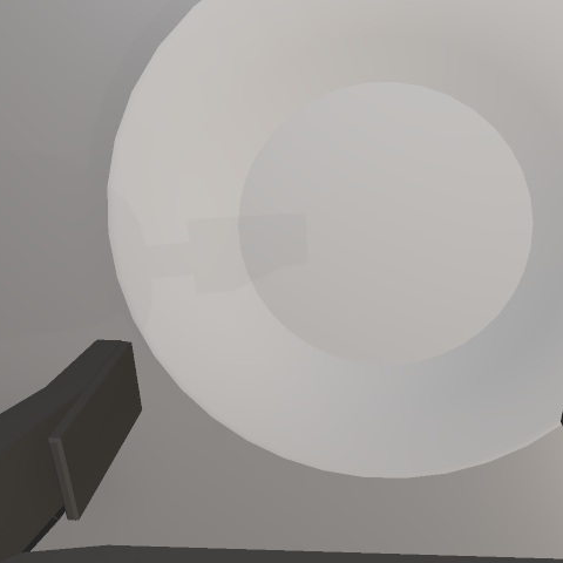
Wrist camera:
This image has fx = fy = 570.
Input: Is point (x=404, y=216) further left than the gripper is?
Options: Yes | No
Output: No
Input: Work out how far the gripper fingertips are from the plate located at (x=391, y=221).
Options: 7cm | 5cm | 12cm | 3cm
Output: 12cm
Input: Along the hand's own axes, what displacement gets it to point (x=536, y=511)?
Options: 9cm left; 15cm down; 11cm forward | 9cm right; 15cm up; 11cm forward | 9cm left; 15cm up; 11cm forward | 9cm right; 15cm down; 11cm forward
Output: 9cm right; 15cm down; 11cm forward
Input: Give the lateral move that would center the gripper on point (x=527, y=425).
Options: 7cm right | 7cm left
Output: 7cm right
